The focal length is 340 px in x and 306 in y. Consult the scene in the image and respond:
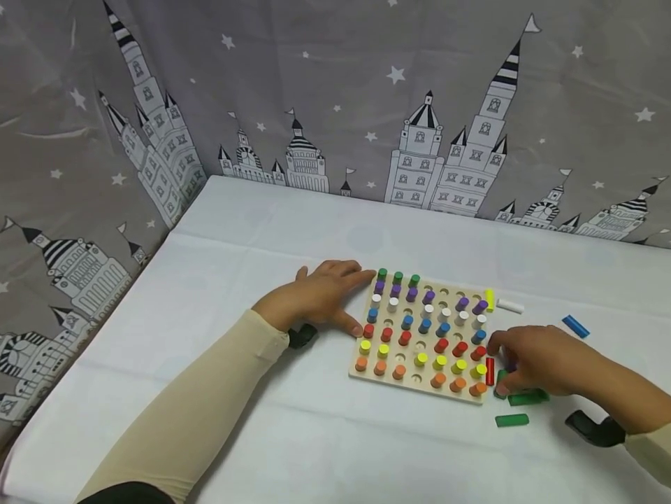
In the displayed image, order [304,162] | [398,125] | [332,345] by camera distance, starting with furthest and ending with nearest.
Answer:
1. [304,162]
2. [398,125]
3. [332,345]

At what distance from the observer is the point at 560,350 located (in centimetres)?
38.3

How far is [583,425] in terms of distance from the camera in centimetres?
36.8

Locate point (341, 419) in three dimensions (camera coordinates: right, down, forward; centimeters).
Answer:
(0.8, 24.4, 44.1)

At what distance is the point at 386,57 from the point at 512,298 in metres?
0.455

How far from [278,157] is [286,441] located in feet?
1.702

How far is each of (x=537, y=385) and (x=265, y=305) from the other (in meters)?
0.348

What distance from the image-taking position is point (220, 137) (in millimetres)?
674

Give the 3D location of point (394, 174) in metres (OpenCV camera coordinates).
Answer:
(0.112, -0.163, 0.633)

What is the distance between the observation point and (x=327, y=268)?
52.7 centimetres

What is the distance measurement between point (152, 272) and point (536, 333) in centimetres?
60.3

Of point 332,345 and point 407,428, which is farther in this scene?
point 332,345

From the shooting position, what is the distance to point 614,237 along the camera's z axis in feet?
1.981

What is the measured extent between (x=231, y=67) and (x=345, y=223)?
0.331 meters

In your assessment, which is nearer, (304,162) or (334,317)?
(334,317)

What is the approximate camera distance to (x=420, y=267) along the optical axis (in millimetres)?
582

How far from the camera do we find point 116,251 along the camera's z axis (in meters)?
0.528

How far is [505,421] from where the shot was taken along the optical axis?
0.433 m

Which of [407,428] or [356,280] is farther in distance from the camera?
[356,280]

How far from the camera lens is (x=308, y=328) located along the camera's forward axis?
19.00 inches

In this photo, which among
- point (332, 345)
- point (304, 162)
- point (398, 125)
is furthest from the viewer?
point (304, 162)

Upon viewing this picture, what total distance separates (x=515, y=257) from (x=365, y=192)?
12.49 inches

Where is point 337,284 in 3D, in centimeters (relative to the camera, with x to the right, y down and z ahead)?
(0.3, 5.2, 48.0)
